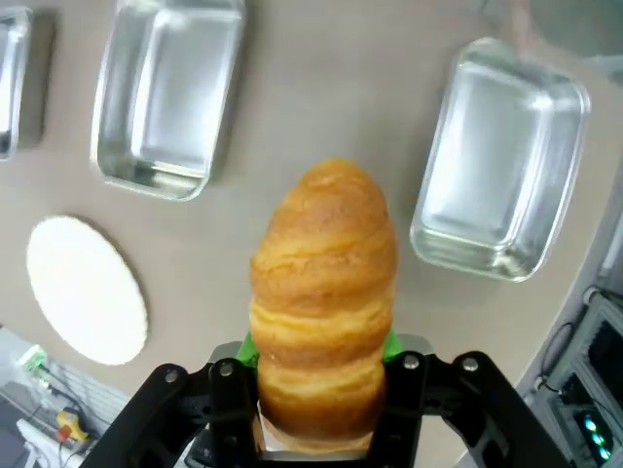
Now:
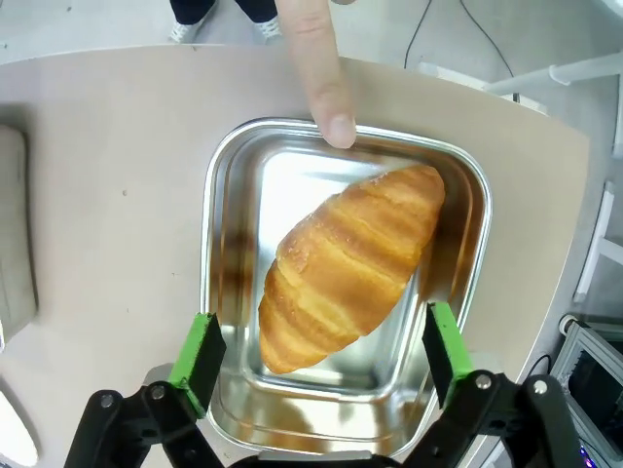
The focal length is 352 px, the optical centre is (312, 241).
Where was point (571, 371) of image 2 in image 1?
[592, 340]
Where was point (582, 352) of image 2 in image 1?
[603, 322]
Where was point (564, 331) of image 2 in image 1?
[587, 302]
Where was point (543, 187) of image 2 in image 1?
[604, 119]
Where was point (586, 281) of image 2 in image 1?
[612, 257]
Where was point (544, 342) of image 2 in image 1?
[569, 310]
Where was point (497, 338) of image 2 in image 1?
[577, 216]
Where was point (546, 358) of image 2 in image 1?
[569, 325]
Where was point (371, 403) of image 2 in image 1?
[502, 249]
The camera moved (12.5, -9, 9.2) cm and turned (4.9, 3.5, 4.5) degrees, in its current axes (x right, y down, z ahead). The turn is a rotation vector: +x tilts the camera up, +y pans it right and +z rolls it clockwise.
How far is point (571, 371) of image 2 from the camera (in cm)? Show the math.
In image 1: (592, 340)
Lens distortion: too large to triangulate
Depth ≈ 106.9 cm
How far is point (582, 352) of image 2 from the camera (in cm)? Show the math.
In image 1: (603, 322)
Lens distortion: too large to triangulate
Depth ≈ 102.8 cm
